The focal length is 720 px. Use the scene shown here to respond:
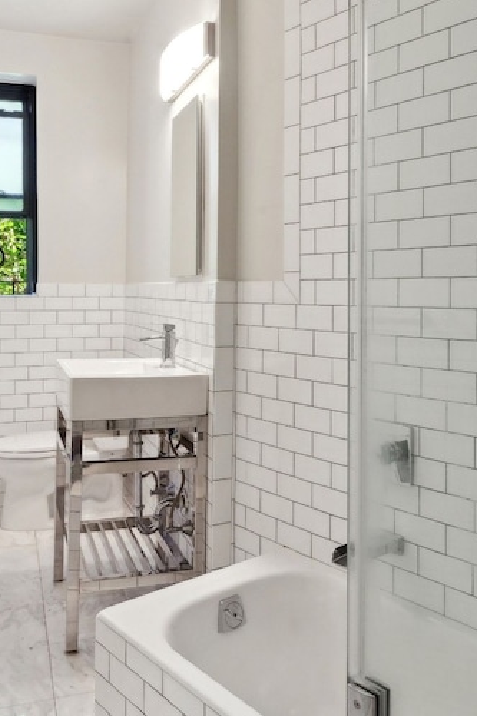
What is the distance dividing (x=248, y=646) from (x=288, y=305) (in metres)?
1.08

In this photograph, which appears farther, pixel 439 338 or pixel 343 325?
pixel 343 325

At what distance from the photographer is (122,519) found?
3035mm

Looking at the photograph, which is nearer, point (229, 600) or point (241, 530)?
point (229, 600)

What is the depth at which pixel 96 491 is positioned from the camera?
4094 mm

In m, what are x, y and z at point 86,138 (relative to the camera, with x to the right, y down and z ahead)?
(-0.92, -1.33, 4.27)

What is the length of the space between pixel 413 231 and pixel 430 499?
0.47 metres

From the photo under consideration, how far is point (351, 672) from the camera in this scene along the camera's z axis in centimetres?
141

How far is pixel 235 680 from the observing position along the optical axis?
6.99 feet

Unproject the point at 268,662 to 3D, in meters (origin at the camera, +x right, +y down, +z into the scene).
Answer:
(0.09, 0.89, 2.19)

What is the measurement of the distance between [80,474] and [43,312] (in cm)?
186

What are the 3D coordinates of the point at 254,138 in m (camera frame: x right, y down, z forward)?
(0.06, -0.82, 2.64)

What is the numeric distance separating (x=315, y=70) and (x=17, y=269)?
2630mm

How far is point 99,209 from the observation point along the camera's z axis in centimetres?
435

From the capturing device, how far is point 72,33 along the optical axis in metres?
4.12

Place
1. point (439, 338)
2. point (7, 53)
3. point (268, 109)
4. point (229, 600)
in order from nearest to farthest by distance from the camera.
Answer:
point (439, 338), point (229, 600), point (268, 109), point (7, 53)

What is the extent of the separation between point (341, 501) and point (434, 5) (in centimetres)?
151

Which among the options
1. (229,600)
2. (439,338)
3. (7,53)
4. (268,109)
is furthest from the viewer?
(7,53)

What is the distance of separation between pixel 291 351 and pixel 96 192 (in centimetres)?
234

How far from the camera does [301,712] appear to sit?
210cm

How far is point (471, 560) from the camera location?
1.20 meters

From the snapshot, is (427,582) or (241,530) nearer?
(427,582)

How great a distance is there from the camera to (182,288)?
3.20m
